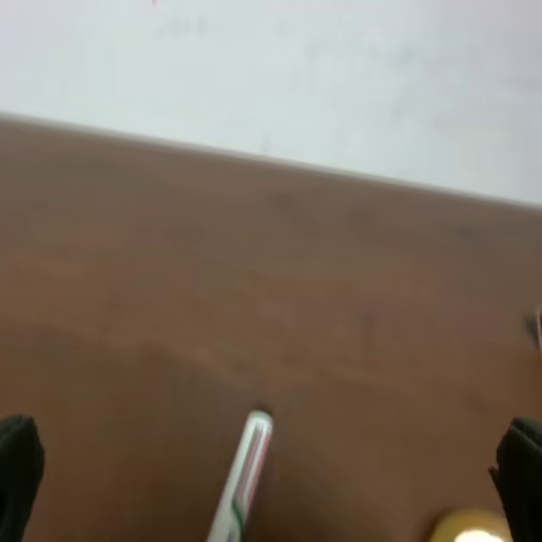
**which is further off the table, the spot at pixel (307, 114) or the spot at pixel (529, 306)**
spot at pixel (307, 114)

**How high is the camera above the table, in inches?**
9.6

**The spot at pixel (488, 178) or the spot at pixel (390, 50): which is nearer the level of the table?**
spot at pixel (488, 178)

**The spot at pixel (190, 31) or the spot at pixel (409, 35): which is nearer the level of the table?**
spot at pixel (190, 31)

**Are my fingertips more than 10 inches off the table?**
no

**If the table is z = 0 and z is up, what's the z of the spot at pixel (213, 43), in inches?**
5.0

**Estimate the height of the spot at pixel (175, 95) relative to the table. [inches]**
2.4

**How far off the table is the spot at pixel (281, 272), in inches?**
0.0

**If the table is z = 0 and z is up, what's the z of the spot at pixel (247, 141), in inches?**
0.8

